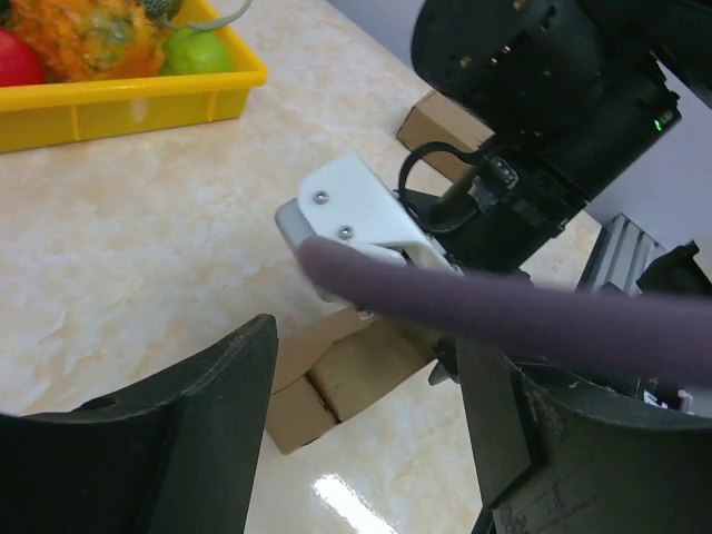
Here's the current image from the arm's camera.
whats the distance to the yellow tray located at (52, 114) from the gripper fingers approx 13.0 inches
